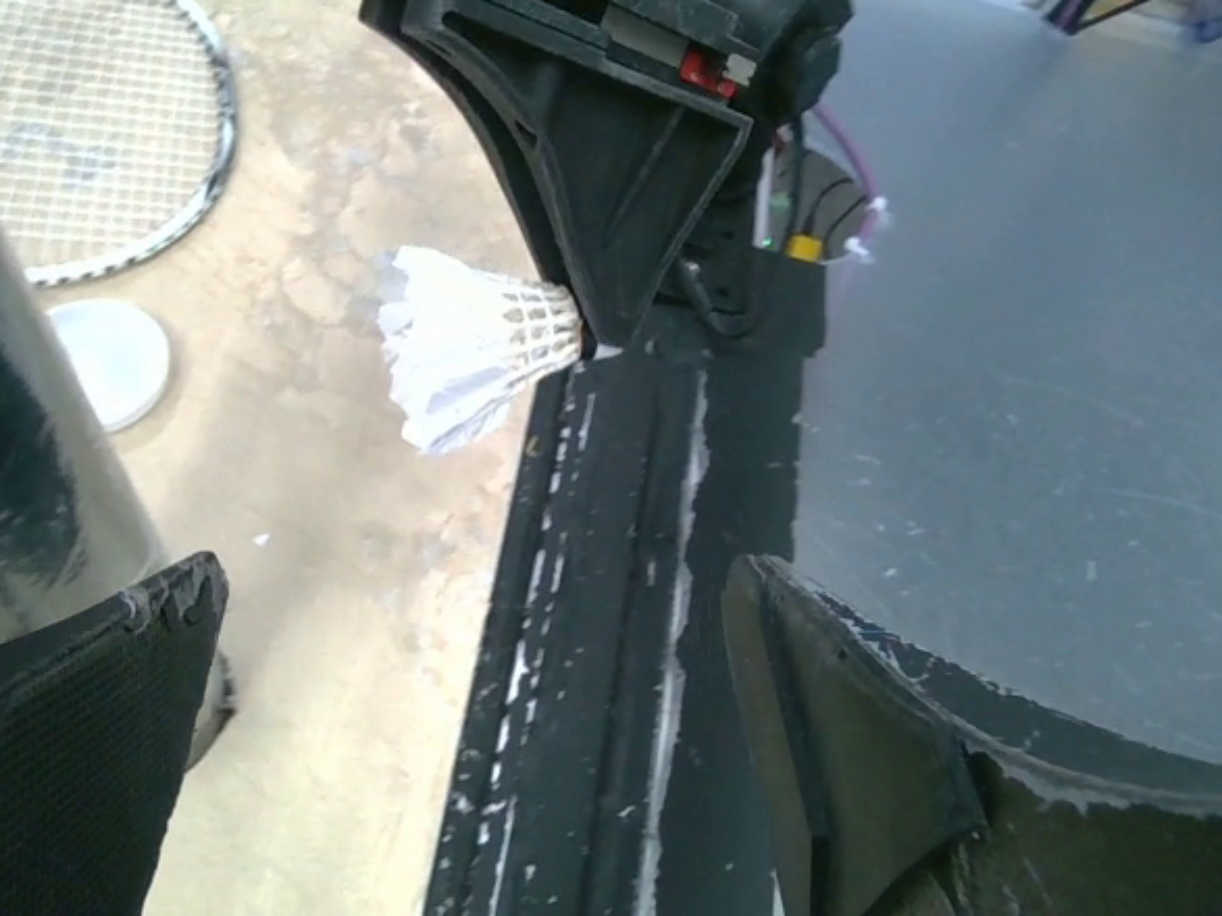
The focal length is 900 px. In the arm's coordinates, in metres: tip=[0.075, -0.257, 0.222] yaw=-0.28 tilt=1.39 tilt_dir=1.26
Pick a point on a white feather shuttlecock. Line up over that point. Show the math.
White feather shuttlecock: at (479, 332)
Where the gripper would land: (432, 799)
Offset right in the picture ≈ 0.001 m
Offset up in the picture ≈ 0.108 m
Picture right, in the arm's axes = (cos(yaw), sin(yaw)) = (cos(-0.28), sin(-0.28)) = (0.961, -0.276)
Picture up, in the arm's axes = (-sin(yaw), cos(yaw)) = (0.276, 0.961)
Move = offset right · picture right + offset up · picture up = 0.001 · (0.961, -0.276) + 0.108 · (0.276, 0.961) = (0.031, 0.104) m
New position = tip + move = (0.075, -0.257) + (0.031, 0.104) = (0.106, -0.153) m
Distance to move = √(0.031² + 0.104²) = 0.109 m
Lined up to begin with (within 0.02 m)? 0.109 ≥ 0.02, so no
